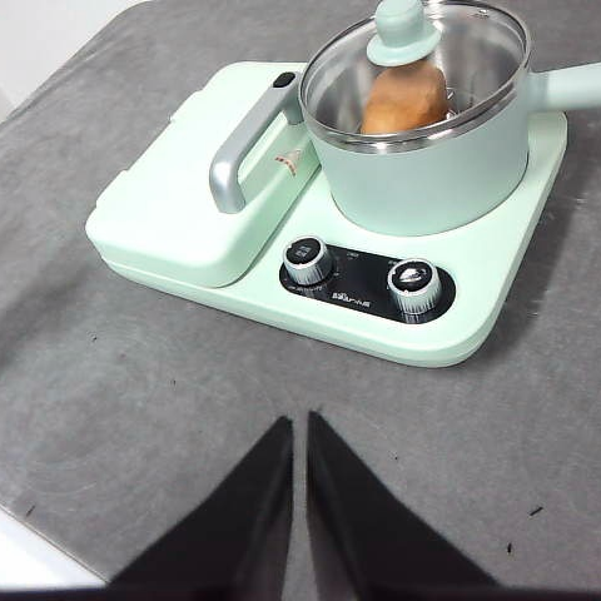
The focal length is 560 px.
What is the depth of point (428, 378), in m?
0.40
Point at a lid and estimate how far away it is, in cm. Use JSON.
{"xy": [480, 53], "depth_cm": 39.7}
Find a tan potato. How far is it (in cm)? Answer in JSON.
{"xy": [407, 99], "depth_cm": 38.3}
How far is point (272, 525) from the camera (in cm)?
9.0
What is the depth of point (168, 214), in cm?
46.8
